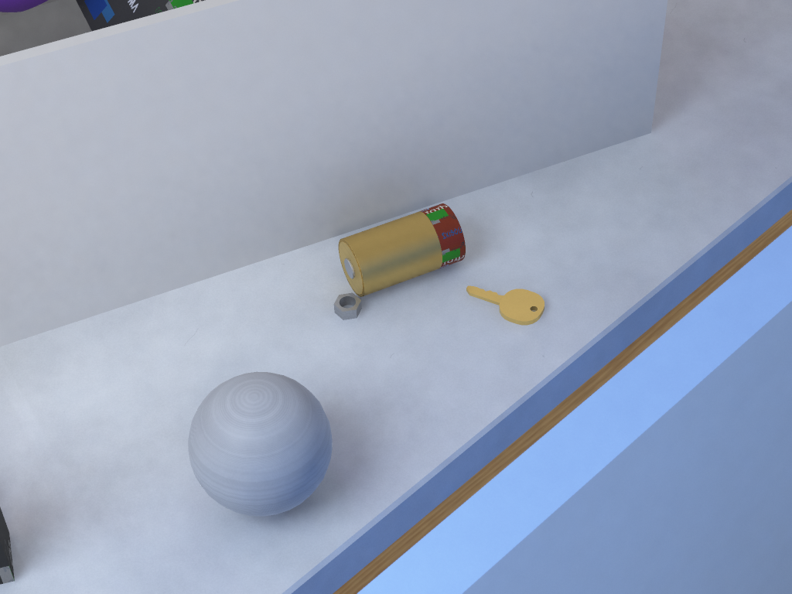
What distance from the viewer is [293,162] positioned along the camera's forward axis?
79.0cm

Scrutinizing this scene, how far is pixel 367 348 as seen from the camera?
30.69 inches

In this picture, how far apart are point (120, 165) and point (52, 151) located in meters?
0.037

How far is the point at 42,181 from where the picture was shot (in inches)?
28.67

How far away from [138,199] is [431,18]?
0.176 metres

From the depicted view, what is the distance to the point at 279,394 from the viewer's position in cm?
67.4

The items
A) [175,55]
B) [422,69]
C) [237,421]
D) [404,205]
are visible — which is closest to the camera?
[237,421]

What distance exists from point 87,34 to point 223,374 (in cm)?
18.7

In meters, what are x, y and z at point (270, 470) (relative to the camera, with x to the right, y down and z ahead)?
(-0.056, 0.077, 0.663)

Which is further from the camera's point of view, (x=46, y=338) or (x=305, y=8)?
(x=46, y=338)

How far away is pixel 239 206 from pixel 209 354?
3.18 inches

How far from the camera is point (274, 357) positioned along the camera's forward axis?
0.777m

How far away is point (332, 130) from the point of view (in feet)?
2.581

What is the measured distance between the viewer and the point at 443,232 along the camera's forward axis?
79.7 centimetres

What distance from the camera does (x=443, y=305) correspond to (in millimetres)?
800

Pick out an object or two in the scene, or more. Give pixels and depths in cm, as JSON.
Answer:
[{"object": "battery", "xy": [401, 249], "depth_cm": 79.0}, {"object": "nut", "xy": [346, 302], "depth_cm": 80.0}]

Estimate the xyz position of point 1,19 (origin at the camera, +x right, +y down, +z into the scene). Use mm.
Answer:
(-261, -184, 991)

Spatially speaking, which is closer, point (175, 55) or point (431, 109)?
point (175, 55)
